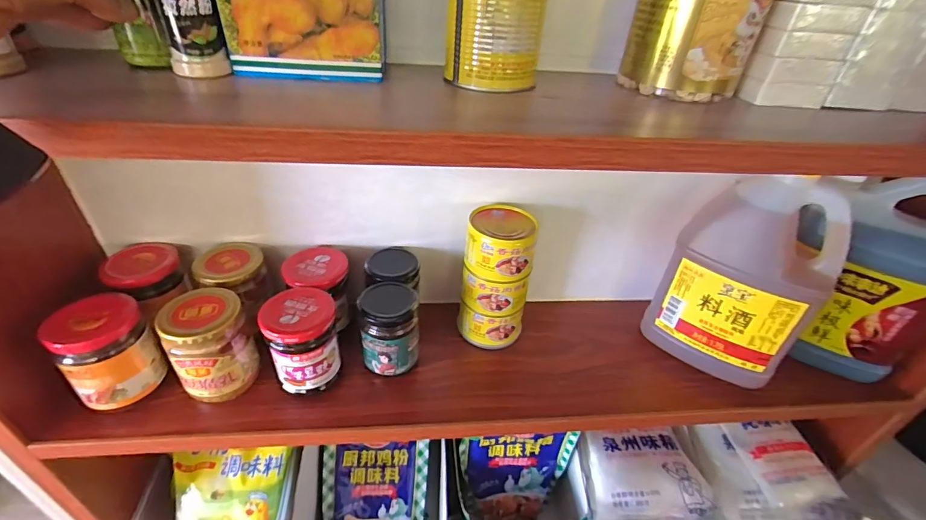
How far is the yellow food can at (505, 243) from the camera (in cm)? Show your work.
Endpoints: (501, 203), (501, 282)
Physical span ≈ 8.0 cm
Span in the image = 282 - 203 = 79 px
Focal length ≈ 430 px
Distance = focal length · physical span / span in the image = 430 · 8.0 / 79 = 43.5 cm
